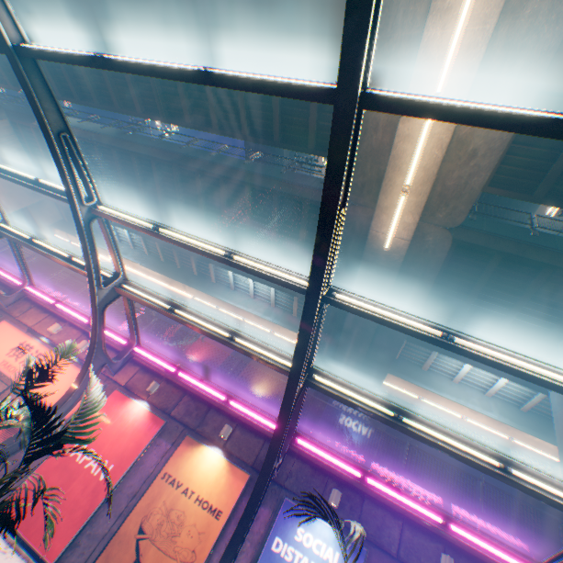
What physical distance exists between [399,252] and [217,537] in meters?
10.8

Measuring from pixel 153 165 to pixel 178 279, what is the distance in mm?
8489

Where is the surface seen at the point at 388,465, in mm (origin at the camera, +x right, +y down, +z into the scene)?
(3638, 6271, 9983)

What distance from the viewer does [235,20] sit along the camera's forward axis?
33.5 ft

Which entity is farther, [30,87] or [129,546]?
[129,546]

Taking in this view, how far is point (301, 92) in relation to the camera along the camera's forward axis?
12.8 ft

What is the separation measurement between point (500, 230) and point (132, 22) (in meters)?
17.9

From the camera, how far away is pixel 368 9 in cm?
301

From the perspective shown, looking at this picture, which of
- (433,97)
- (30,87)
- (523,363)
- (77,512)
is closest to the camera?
(433,97)

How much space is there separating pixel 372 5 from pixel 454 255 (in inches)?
492

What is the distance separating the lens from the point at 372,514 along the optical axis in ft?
29.4

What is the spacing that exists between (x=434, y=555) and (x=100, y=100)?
25.9 metres

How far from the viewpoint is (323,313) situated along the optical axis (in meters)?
6.85

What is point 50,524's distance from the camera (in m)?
4.20

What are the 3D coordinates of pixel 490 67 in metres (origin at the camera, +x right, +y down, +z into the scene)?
(5.25, -5.36, 7.36)

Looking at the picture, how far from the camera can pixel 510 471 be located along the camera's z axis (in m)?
6.35

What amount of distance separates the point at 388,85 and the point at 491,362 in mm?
7922

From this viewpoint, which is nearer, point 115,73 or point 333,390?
point 333,390

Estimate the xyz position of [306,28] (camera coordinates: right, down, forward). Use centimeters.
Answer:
(79, -803, 939)

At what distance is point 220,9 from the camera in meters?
10.2

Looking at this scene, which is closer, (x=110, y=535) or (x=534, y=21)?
(x=534, y=21)

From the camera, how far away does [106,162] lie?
2113cm

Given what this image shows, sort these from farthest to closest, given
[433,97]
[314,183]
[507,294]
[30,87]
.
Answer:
[314,183] > [507,294] > [30,87] > [433,97]
